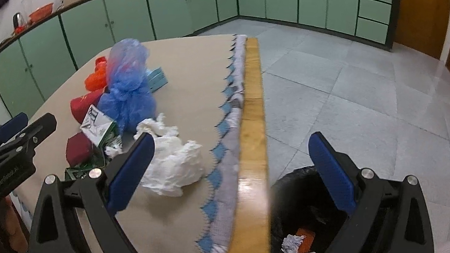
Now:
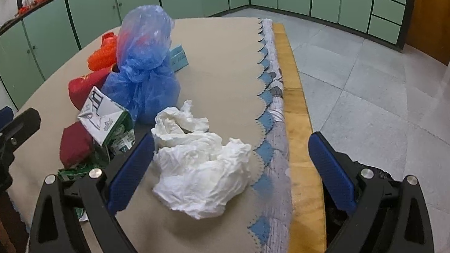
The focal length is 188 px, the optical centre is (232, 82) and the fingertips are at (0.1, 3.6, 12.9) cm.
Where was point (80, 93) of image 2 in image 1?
[80, 110]
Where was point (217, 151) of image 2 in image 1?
[175, 149]
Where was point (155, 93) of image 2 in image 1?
[136, 108]
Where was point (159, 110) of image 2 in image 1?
[139, 121]
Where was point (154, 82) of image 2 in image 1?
[135, 100]
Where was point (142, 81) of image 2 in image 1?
[126, 100]
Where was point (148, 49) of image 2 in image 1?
[129, 75]
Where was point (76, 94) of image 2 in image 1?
[77, 110]
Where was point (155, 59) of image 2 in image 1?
[134, 82]
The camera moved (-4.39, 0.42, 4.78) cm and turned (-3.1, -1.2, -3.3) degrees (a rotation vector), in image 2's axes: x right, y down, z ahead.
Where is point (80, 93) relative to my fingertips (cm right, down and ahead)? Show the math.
In image 1: (80, 110)
Lens distortion: too large to triangulate
Estimated depth ≈ 17.0 cm
Right of the camera ≈ -18.3 cm
Down from the camera ≈ 1.4 cm
Offset = (right, down, depth) − fingertips = (-18.3, 1.4, 17.0) − (0.1, 3.6, 12.9) = (-18.4, -2.2, 4.1) cm
Would the fingertips close on that exact spot? no
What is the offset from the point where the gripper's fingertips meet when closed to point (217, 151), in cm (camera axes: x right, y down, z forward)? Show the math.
In image 1: (175, 149)
Lens distortion: too large to triangulate
Estimated depth ≈ 12.1 cm
Right of the camera ≈ -1.0 cm
Down from the camera ≈ 4.7 cm
Offset = (right, down, depth) − fingertips = (-1.0, 4.7, 12.1) − (0.1, 3.6, 12.9) = (-1.1, 1.1, -0.8) cm
Would the fingertips close on that exact spot? yes
